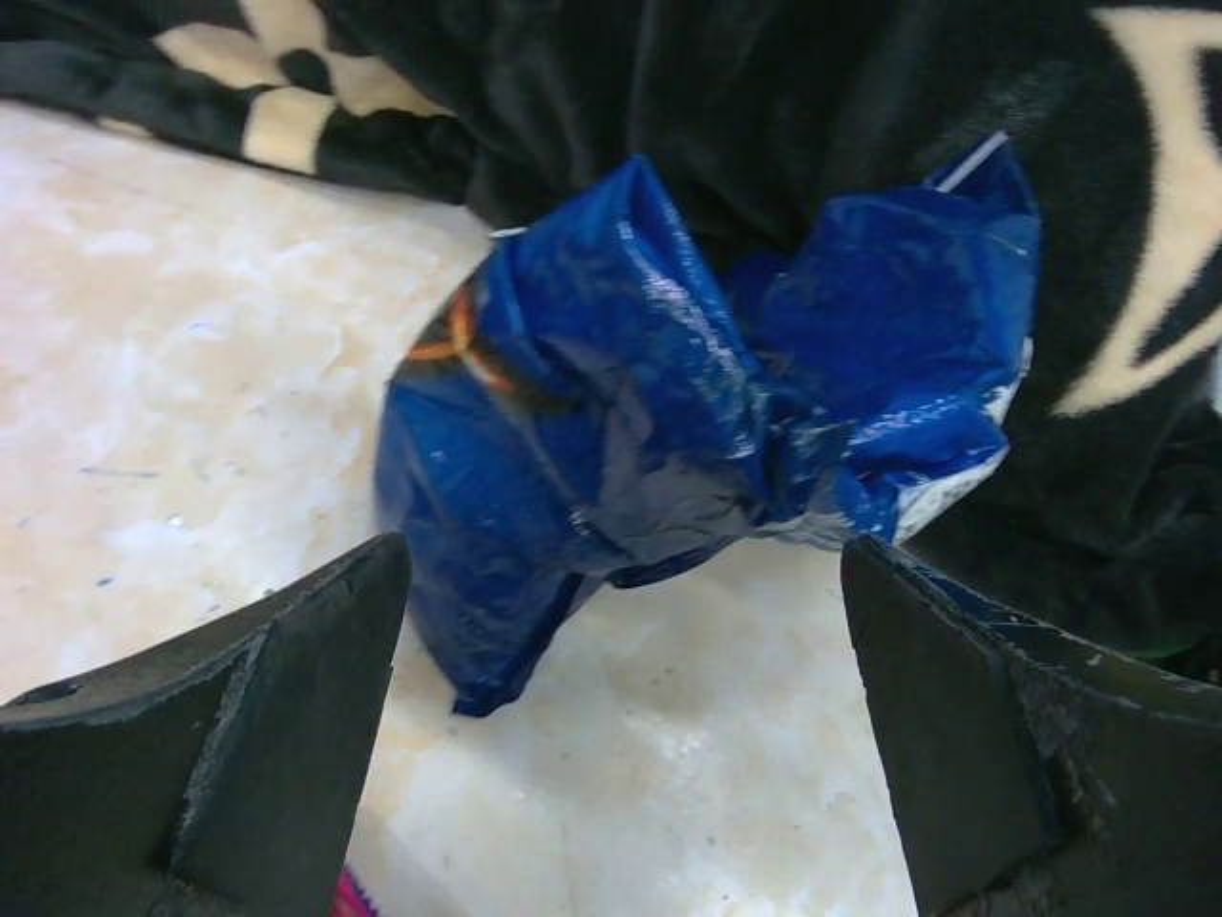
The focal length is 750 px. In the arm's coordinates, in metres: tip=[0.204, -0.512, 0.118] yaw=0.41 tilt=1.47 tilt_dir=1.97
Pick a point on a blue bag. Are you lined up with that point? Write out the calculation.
Blue bag: at (600, 419)
Spot straight below the gripper: (625, 555)
Error right in the image: about -0.007 m
Error up in the image: about 0.011 m
Image right, in the arm's axes = (cos(yaw), sin(yaw)) = (cos(0.41), sin(0.41)) = (0.917, 0.399)
Image up, in the arm's axes = (-sin(yaw), cos(yaw)) = (-0.399, 0.917)
Move = error right * image right + error up * image up = -0.007 * (0.917, 0.399) + 0.011 * (-0.399, 0.917) = (-0.011, 0.007) m
Goal = tip + move = (0.204, -0.512) + (-0.011, 0.007) = (0.193, -0.505) m
Distance to move = sqrt((-0.011)^2 + 0.007^2) = 0.013 m
Lined up (within 0.02 m)? 0.013 < 0.02, so yes
